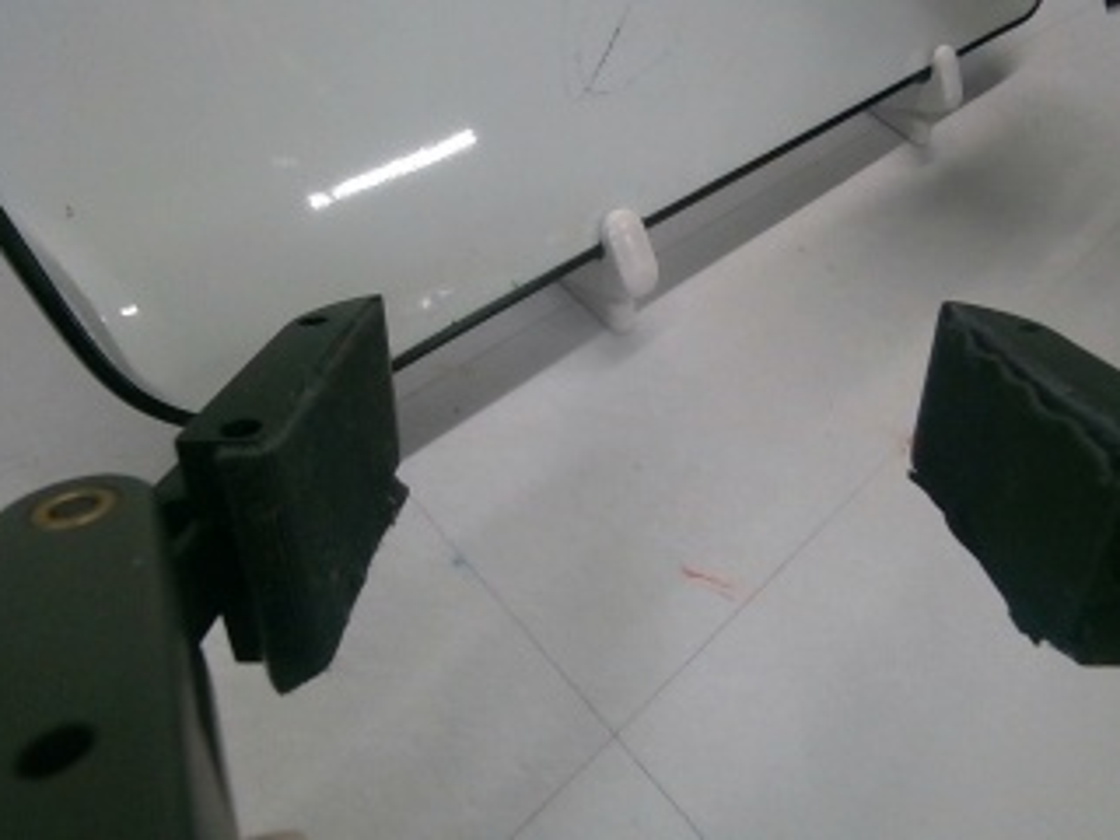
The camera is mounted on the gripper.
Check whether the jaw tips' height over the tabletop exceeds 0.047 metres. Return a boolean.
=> true
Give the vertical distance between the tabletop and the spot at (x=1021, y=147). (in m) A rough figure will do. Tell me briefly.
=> The spot at (x=1021, y=147) is 0.00 metres above the tabletop.
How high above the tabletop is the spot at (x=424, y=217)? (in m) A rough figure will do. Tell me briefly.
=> Measured up from the tabletop, the spot at (x=424, y=217) is at 0.05 metres.
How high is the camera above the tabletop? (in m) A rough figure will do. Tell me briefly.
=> The lens's height over the tabletop is 0.16 metres.
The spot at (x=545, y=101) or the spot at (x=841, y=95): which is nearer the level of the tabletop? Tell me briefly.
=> Of the spot at (x=545, y=101) and the spot at (x=841, y=95), the spot at (x=841, y=95) is lower.
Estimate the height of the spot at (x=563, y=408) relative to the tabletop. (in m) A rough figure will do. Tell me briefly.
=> Measured up from the tabletop, the spot at (x=563, y=408) is at 0.00 metres.
